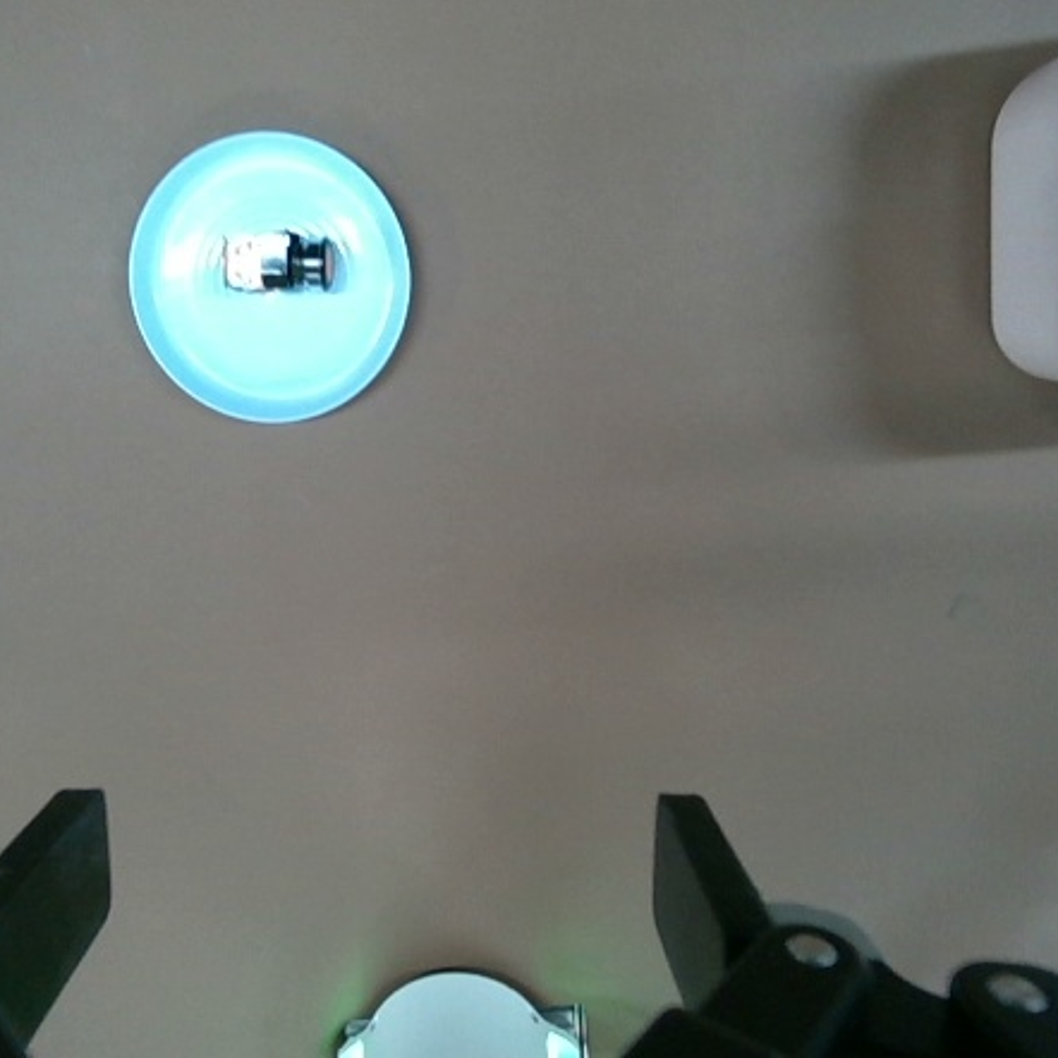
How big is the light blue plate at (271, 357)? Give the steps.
Real size ≈ 18.5 cm
Edge pixels: (168, 175), (371, 379)
Apparent size = √((371 - 168)² + (379 - 175)²) = 288 px
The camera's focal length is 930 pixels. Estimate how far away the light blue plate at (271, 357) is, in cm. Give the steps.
Depth = focal length · real size / apparent size = 930 · 18.5 / 288 = 59.7 cm
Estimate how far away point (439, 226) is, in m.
0.613
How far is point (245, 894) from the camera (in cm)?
71.4
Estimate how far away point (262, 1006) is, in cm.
73.4
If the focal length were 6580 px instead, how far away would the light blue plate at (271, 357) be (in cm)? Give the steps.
Depth = focal length · real size / apparent size = 6580 · 18.5 / 288 = 422.7 cm
